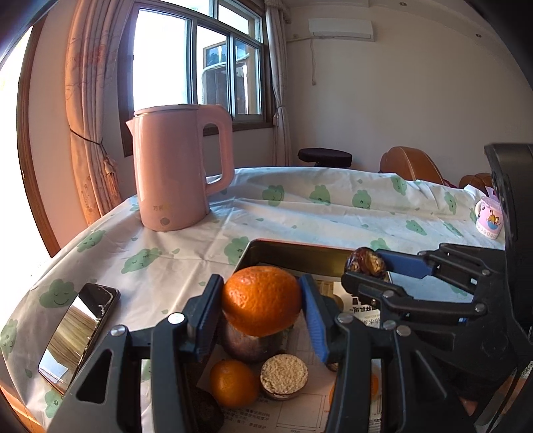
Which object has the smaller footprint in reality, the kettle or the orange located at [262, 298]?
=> the orange
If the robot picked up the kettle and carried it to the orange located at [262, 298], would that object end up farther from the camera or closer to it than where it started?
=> closer
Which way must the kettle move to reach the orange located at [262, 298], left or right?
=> right
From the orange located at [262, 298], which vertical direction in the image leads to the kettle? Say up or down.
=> up
